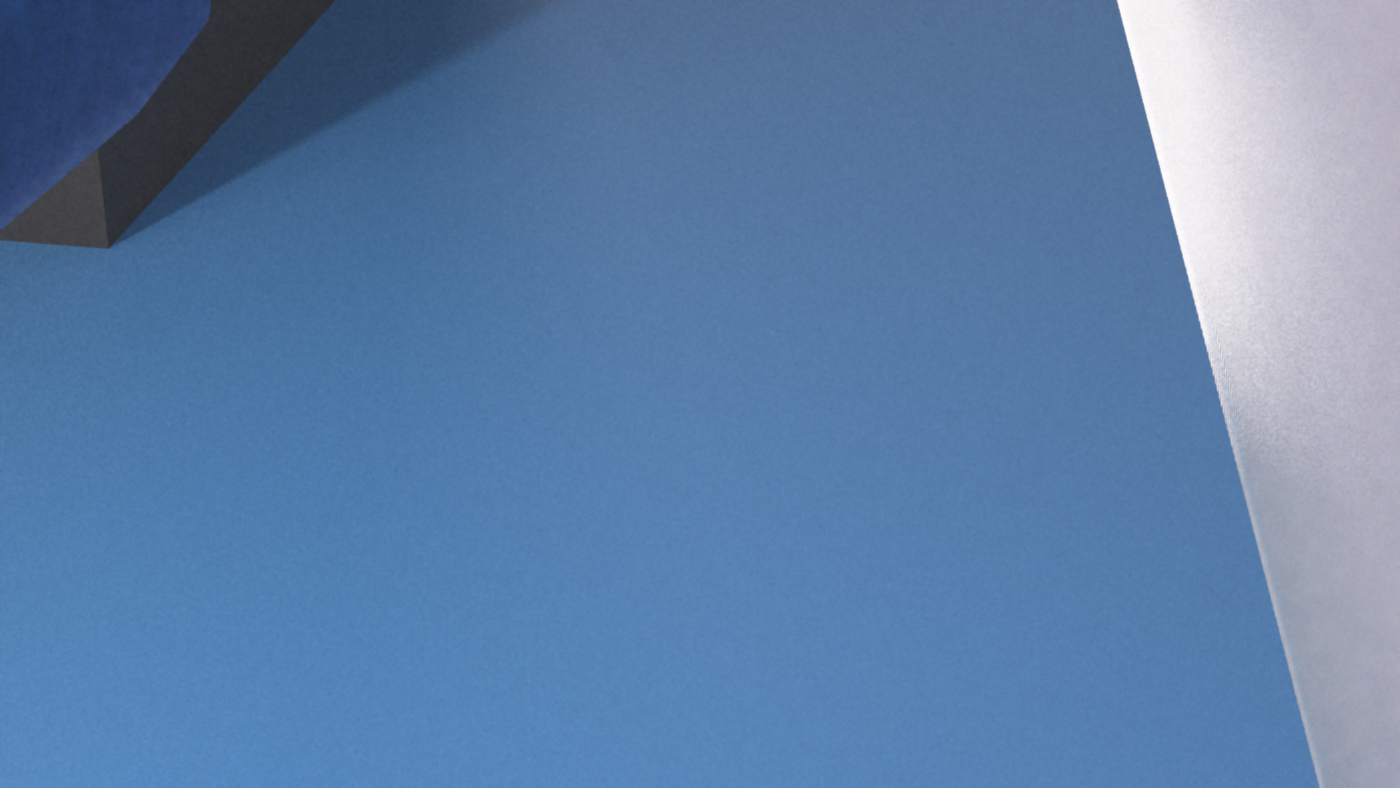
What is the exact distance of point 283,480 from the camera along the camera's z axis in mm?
1014

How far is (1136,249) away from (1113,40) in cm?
22.2

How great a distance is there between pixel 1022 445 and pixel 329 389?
24.2 centimetres

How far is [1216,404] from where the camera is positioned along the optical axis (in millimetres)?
1054

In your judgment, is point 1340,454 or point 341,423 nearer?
point 1340,454

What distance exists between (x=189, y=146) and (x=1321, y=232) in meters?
0.92

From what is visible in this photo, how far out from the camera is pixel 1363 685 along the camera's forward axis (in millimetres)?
417

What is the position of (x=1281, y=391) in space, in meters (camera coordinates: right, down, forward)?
(0.076, 0.000, 0.403)

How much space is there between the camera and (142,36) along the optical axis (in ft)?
1.18

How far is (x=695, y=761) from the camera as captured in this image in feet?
2.84

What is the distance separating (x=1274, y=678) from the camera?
0.90m

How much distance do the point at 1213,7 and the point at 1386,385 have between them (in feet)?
0.18

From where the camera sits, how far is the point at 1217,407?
1052 millimetres

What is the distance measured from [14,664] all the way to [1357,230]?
2.010ft

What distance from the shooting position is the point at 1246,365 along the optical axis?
40.7 cm

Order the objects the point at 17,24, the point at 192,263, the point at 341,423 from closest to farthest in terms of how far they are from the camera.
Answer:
the point at 17,24 < the point at 341,423 < the point at 192,263

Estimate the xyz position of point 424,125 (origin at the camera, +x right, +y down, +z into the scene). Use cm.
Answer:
(-11.5, -11.2, 128.5)

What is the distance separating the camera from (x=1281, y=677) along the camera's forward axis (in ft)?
2.96

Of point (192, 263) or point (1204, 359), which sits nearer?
point (1204, 359)

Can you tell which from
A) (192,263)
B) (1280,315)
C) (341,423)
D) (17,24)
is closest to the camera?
(17,24)

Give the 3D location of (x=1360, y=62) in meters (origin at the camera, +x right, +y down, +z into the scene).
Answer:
(0.080, -0.040, 0.374)

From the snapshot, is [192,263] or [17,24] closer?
[17,24]

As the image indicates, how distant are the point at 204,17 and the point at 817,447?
26.07 inches
